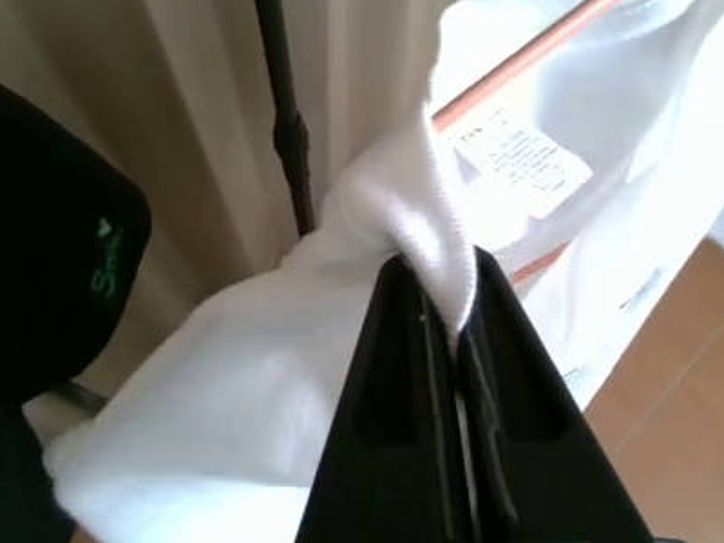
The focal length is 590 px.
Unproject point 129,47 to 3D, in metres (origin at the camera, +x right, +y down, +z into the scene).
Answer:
(-0.236, -0.227, 0.616)

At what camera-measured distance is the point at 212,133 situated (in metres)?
0.795

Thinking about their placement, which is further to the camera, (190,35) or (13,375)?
(190,35)

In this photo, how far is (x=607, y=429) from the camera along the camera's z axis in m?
1.270

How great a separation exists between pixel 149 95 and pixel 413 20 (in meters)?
0.434

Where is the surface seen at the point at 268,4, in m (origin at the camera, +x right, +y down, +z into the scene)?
(-0.065, -0.187, 0.423)

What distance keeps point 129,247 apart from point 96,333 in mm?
108

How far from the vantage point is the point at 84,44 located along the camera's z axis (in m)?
0.592

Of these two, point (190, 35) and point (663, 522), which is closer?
point (190, 35)

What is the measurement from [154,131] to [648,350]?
3.852ft

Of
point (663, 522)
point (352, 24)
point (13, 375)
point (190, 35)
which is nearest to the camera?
point (13, 375)

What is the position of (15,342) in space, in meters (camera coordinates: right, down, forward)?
(-0.305, 0.064, 0.530)

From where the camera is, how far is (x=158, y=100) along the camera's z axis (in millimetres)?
691

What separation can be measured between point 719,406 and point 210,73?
127.5 centimetres

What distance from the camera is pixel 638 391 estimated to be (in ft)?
4.297

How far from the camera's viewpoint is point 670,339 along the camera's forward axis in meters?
1.365

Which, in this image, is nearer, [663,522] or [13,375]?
[13,375]

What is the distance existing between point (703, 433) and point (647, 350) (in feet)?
0.715

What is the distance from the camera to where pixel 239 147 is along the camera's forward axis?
0.912 metres

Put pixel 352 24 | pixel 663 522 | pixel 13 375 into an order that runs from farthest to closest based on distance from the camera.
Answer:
1. pixel 663 522
2. pixel 352 24
3. pixel 13 375

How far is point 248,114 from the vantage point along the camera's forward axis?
889 millimetres

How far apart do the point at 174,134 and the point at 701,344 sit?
1.257 meters

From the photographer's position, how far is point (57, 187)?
22.71 inches
